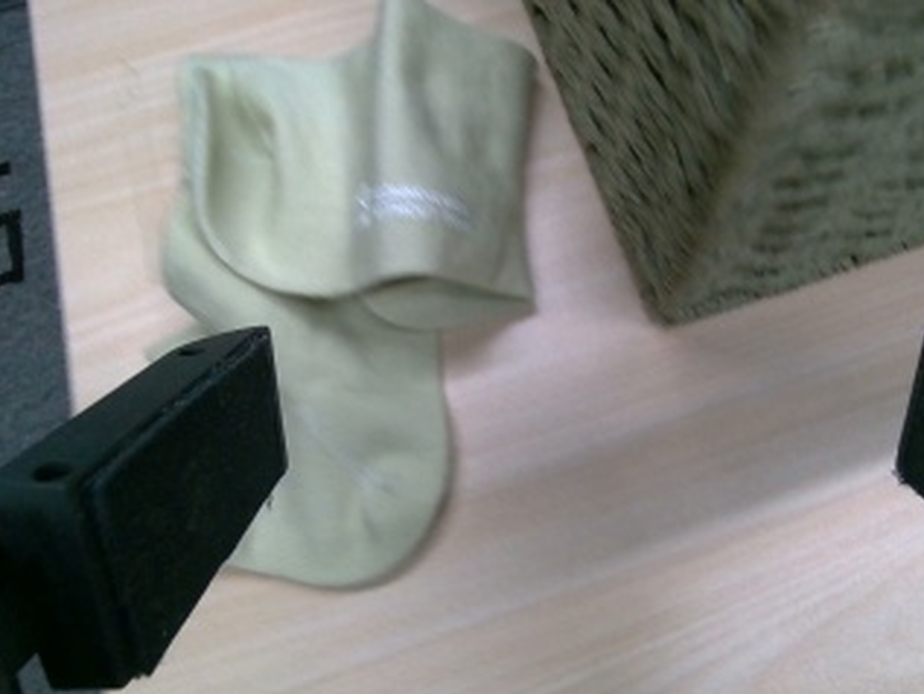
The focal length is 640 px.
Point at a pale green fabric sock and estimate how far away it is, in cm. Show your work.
Location: (319, 220)
Endpoints: (343, 584), (349, 54)
Size in the image = √((349 − 343)² + (584 − 54)²) = 530 px
Real size ≈ 16.3 cm
Depth = focal length × real size ÷ size in the image = 640 × 16.3 ÷ 530 = 19.7 cm
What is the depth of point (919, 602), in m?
0.157
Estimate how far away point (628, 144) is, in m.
0.152
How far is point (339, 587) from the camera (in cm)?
16.5
